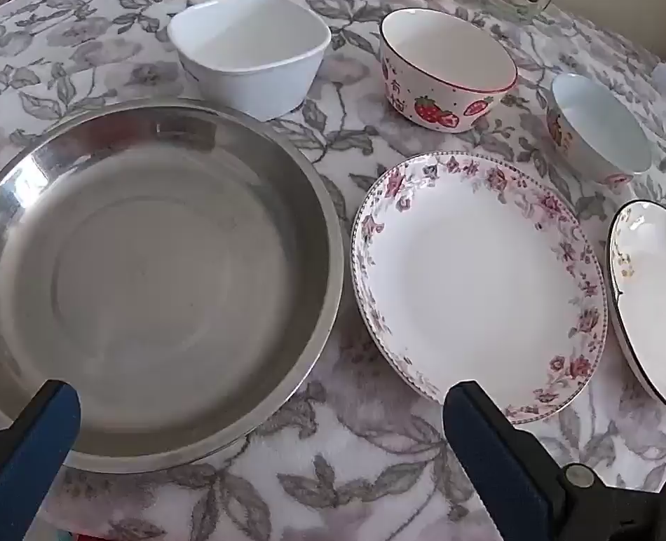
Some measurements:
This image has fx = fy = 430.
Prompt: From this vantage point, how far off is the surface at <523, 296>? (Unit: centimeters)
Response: ~26.8 centimeters.

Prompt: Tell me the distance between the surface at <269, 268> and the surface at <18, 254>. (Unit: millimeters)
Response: ~170 millimeters.

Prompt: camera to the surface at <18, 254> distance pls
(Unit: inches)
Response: ~9.0 inches.

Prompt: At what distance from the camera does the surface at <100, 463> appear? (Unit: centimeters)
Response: ~16.0 centimeters.

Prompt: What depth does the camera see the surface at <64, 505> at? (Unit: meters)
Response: ~0.167 meters.

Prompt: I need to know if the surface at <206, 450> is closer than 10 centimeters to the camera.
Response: No.

